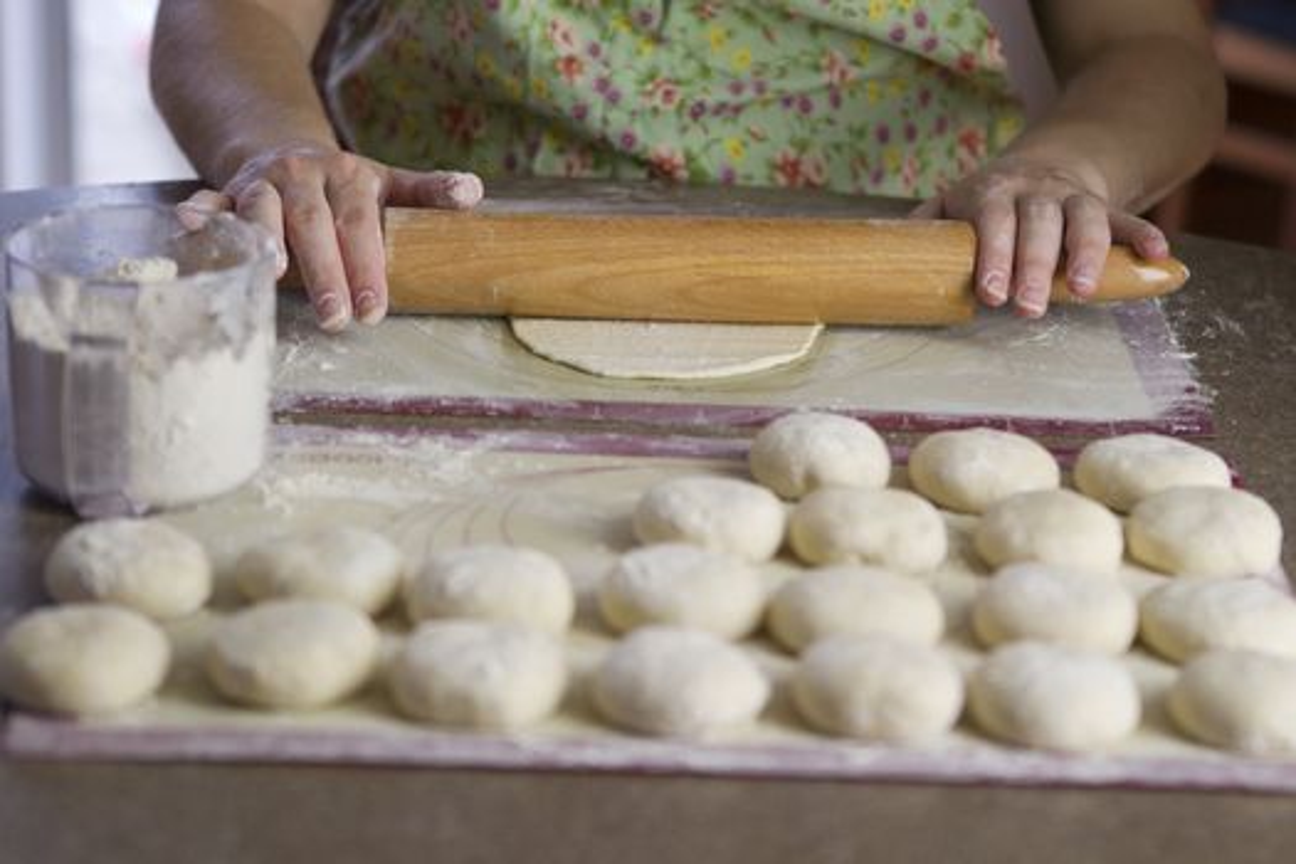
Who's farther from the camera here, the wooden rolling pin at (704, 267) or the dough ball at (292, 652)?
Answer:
Probably the wooden rolling pin.
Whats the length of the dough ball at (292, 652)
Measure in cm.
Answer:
around 6.1 centimeters
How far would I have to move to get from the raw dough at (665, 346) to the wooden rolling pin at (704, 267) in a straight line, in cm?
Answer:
Around 4.2 centimeters.
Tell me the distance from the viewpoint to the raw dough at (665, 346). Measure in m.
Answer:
Its depth is about 1.486 meters.
